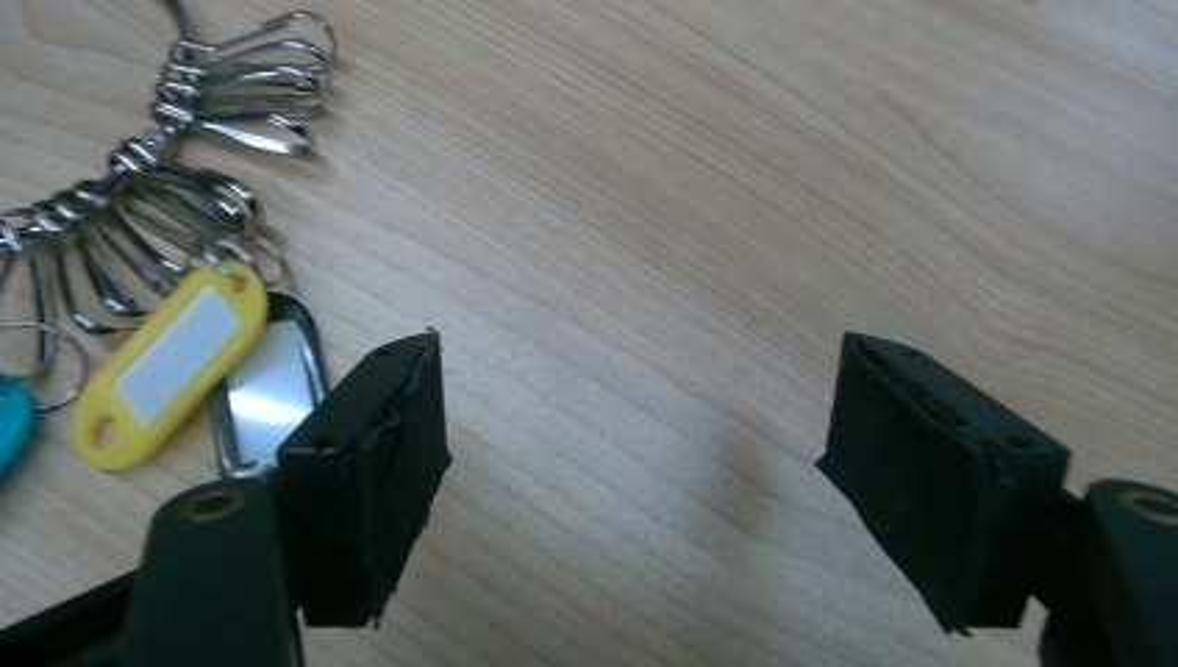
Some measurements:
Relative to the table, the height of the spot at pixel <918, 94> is 0.000 m.
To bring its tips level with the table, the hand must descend 0.018 m.
